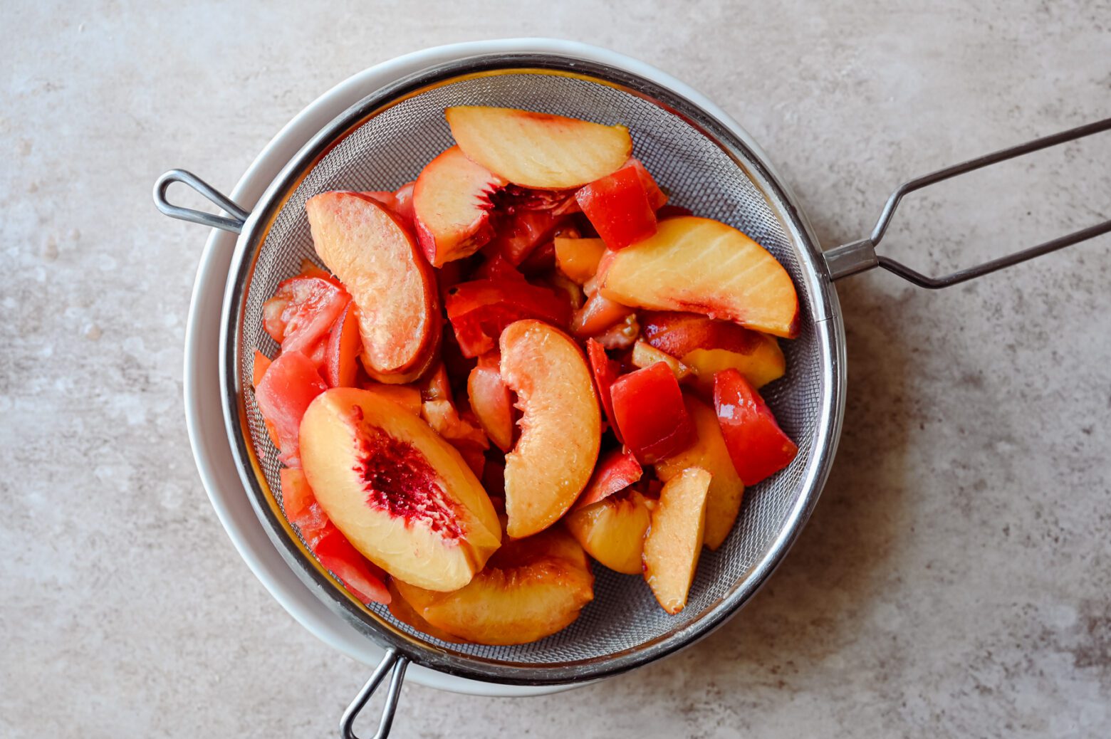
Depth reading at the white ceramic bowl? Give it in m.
0.383 m
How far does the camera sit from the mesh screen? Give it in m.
0.402 m
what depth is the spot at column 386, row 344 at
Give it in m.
0.357 m
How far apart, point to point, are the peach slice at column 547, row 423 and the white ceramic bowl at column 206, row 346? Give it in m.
0.118 m
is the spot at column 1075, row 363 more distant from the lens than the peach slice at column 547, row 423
yes
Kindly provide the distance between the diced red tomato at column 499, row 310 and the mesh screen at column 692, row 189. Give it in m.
0.088 m
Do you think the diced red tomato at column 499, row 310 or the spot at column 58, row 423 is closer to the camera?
the diced red tomato at column 499, row 310
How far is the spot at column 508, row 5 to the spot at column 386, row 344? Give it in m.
0.142 m
